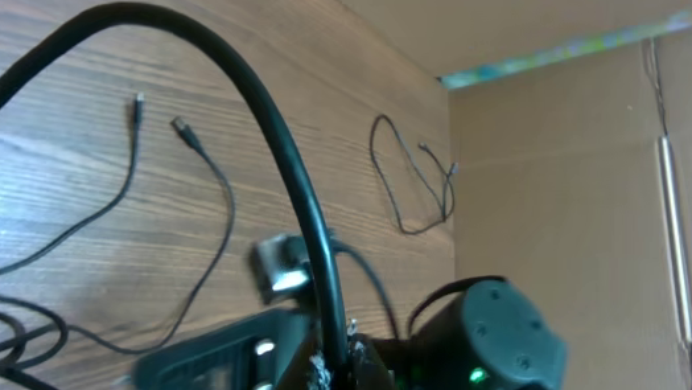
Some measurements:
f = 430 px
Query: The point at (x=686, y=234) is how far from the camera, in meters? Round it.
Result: 0.80
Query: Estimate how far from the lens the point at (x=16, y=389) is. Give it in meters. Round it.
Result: 0.35
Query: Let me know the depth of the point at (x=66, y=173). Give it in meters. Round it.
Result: 0.40
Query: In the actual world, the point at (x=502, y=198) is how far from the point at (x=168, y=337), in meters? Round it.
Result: 0.80
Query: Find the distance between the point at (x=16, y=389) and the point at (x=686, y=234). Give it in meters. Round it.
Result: 1.02
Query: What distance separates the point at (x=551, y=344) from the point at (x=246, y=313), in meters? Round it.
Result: 0.40
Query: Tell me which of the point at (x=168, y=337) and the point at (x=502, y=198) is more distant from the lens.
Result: point at (x=502, y=198)
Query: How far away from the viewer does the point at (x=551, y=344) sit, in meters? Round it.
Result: 0.23
